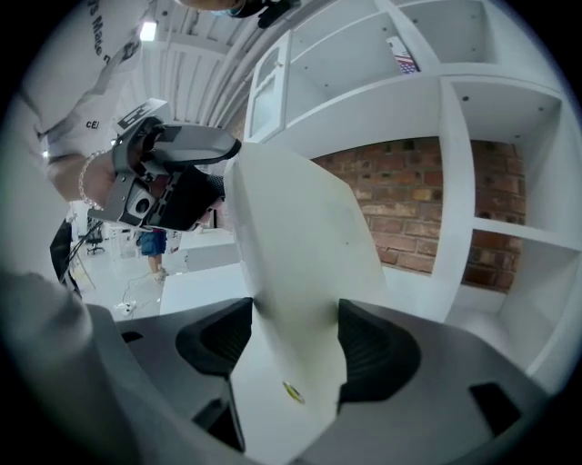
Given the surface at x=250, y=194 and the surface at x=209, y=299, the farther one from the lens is the surface at x=209, y=299.
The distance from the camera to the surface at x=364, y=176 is 483 mm.
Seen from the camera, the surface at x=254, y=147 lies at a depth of 102 mm.
